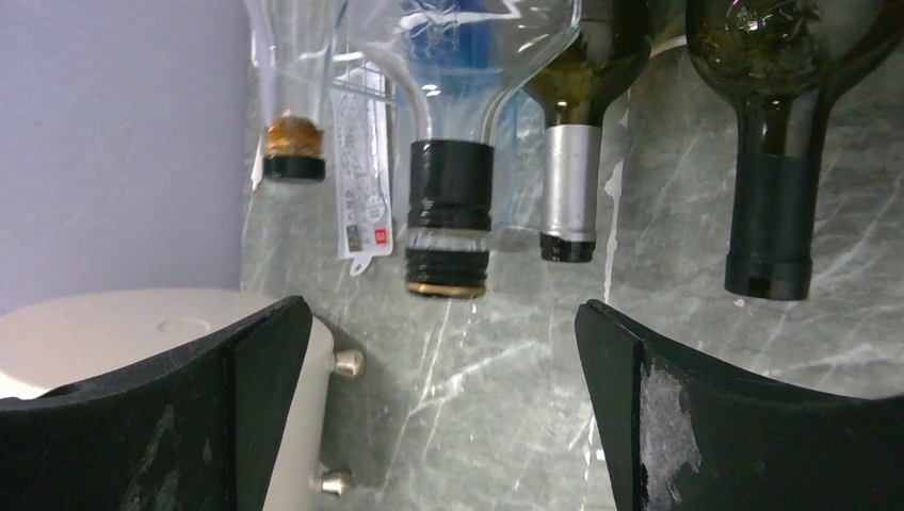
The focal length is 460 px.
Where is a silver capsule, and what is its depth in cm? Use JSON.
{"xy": [569, 192], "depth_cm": 23.2}
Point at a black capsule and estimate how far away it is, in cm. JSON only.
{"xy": [773, 213], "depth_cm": 17.6}
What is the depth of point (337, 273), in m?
0.462
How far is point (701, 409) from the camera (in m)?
0.074
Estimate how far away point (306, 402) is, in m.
0.379
